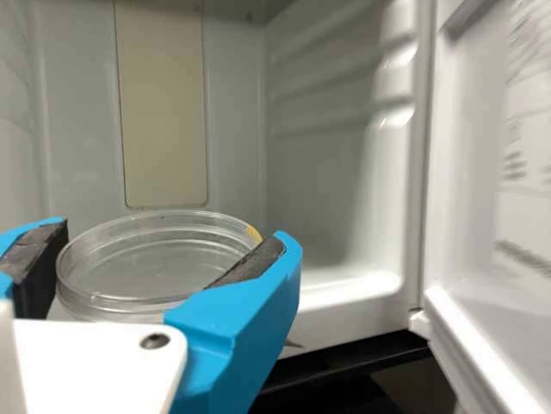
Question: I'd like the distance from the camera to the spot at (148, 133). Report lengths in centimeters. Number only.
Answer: 44

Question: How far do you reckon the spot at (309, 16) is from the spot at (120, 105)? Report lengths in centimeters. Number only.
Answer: 22

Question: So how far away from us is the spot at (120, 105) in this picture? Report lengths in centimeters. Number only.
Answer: 42

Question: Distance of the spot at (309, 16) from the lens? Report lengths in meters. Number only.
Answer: 0.38

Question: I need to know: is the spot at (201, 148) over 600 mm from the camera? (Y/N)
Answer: N.

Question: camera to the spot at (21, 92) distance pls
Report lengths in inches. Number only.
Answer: 14

